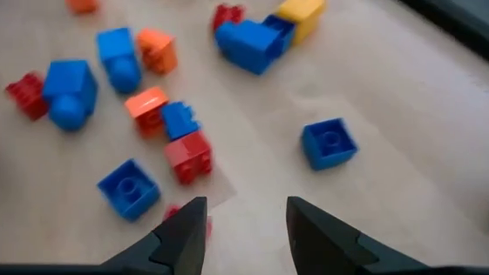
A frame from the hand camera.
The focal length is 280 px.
### From the camera's view, a person staring at the red block at (24, 90) hears 'look at the blue cube at (327, 142)'. Which way do they turn, right or left?
Right.

### If a robot told to pick up whichever of the red block at (24, 90) or the blue cube at (327, 142) is on the right grabbed the wrong one, which did it grab?
The red block.

### Sweeping your gaze up the frame from its lower edge, which would you notice first, the blue cube at (327, 142) or the red block at (24, 90)?
The blue cube.

